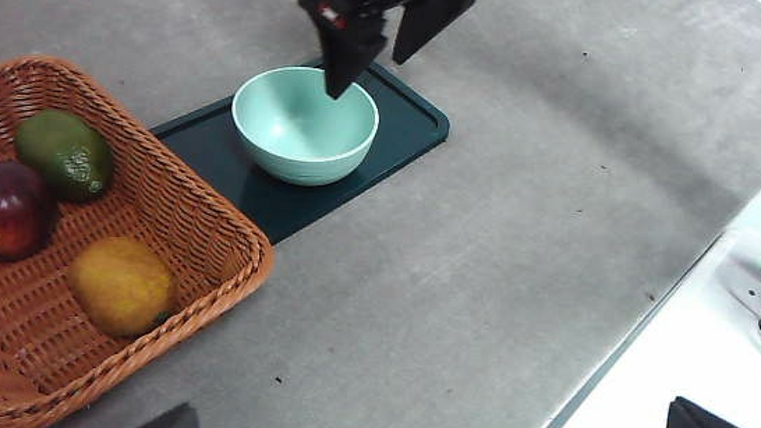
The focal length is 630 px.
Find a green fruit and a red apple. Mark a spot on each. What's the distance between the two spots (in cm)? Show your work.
Green fruit: at (66, 154), depth: about 45.7 cm
Red apple: at (10, 209), depth: about 42.0 cm
Gap in the image plane: about 4.6 cm
Depth gap = 45.7 - 42.0 = 3.7 cm
Straight-line distance = sqrt(gap in the image plane^2 + depth gap^2) = sqrt(4.6^2 + 3.7^2) = 5.9 cm
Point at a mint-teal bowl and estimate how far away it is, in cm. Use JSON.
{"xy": [304, 123], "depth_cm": 58.3}
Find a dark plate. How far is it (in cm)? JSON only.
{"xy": [411, 126], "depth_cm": 62.7}
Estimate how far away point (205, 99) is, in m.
0.603
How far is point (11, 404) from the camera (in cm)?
34.3
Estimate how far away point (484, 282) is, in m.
0.527
